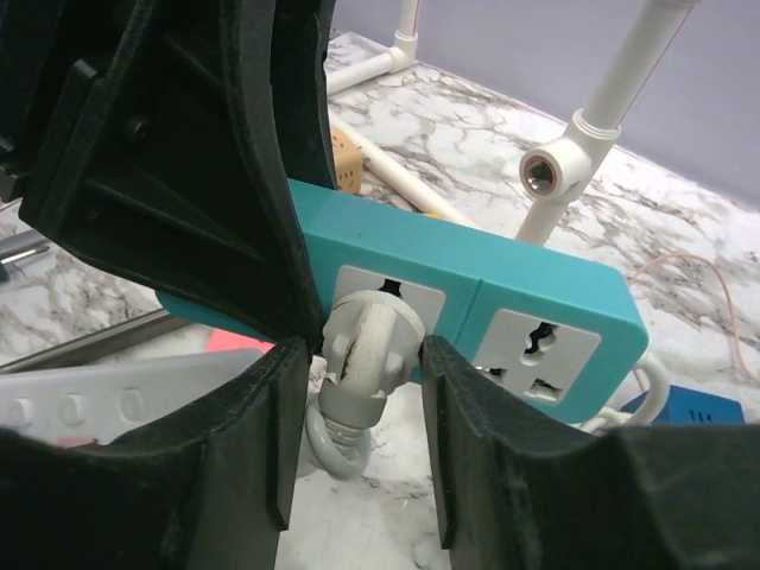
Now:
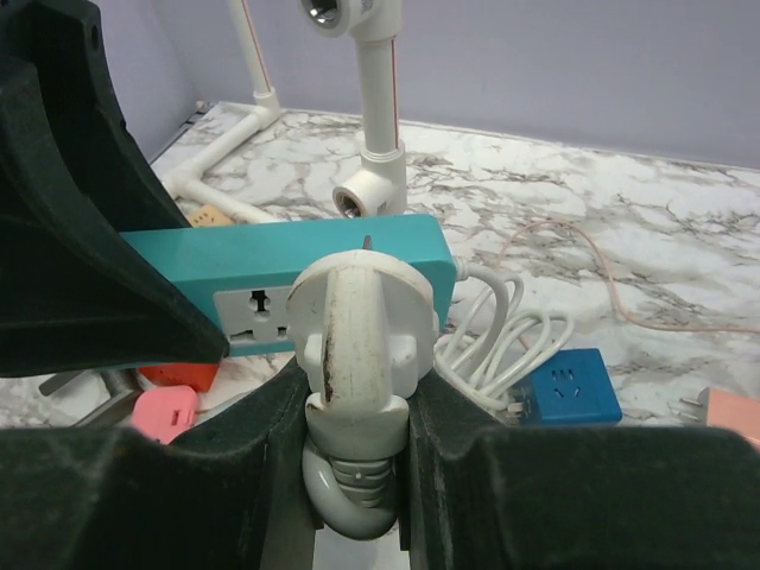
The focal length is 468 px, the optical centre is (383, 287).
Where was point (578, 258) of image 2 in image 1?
[702, 303]
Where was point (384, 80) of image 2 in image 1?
[657, 48]
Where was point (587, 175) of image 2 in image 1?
[720, 222]
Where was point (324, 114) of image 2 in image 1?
[457, 78]
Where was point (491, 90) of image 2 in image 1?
[645, 107]
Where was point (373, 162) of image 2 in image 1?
[587, 135]
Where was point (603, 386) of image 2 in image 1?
hidden
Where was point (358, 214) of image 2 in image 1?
[546, 186]
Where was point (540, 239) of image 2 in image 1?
[665, 272]
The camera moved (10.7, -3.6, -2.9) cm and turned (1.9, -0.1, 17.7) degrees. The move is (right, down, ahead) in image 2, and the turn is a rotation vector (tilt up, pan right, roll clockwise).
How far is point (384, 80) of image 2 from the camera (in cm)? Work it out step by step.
Same point in image 1: (657, 48)
Lens distortion: small
With the camera's turn undone = (657, 48) rotated by (-1.9, 0.1, -17.7) degrees = (571, -3)
Parallax in x = 571 - 384 = 187 px
Pixels from centre = 571 - 383 = 188 px
Depth = (focal length * move right - pixels from centre * move ahead) / parallax = (468 * 10.7 - 188 * (-2.9)) / 187 = (5007.6 - (-545.2)) / 187 = 5552.8 / 187 = 29.7 cm
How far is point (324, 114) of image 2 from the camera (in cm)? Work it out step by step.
Same point in image 1: (457, 78)
Lens distortion: small
With the camera's turn undone = (457, 78) rotated by (-1.9, 0.1, -17.7) degrees = (393, 84)
Parallax in x = 393 - 324 = 69 px
Pixels from centre = 393 - 383 = 10 px
Depth = (focal length * move right - pixels from centre * move ahead) / parallax = (468 * 10.7 - 10 * (-2.9)) / 69 = (5007.6 - (-29)) / 69 = 5036.6 / 69 = 73.0 cm
